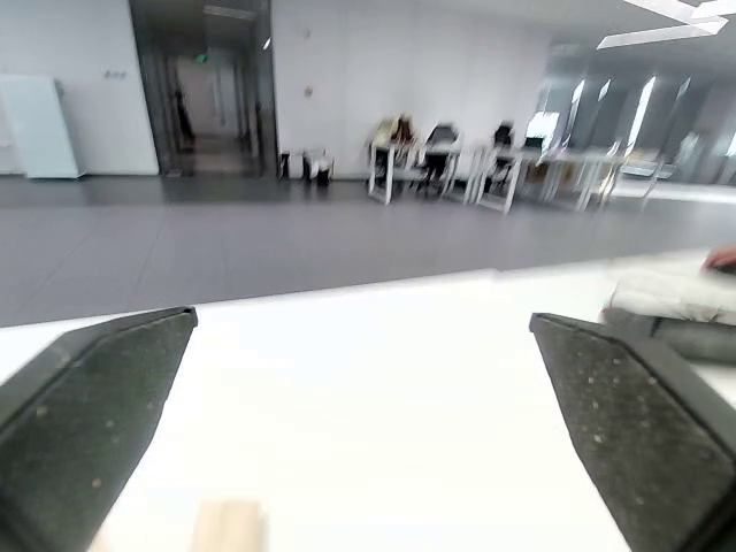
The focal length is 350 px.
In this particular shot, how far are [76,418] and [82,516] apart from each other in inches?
0.75

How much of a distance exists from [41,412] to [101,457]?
0.057ft

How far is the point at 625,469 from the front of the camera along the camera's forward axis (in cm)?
6.6

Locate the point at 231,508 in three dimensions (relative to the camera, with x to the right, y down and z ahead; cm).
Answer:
(-8.4, 13.2, 21.7)

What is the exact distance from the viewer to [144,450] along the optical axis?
0.082m

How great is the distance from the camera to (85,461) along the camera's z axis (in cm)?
6.5

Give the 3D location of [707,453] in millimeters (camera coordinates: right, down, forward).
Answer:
(51, 24, 51)

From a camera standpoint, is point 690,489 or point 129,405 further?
point 129,405

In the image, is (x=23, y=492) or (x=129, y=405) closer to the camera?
(x=23, y=492)

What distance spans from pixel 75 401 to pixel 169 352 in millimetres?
28

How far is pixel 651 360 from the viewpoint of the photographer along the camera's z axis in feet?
0.210

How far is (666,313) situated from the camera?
1.429 feet

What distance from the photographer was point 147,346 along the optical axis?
0.082 metres

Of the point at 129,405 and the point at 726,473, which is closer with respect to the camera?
the point at 726,473

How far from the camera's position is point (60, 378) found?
0.199 feet

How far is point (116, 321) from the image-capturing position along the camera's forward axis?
0.255 ft

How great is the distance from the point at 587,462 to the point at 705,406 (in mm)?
29

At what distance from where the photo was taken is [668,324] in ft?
1.430

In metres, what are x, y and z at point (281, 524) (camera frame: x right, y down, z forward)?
(-0.054, 0.146, 0.222)

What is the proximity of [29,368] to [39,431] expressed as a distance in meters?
0.012
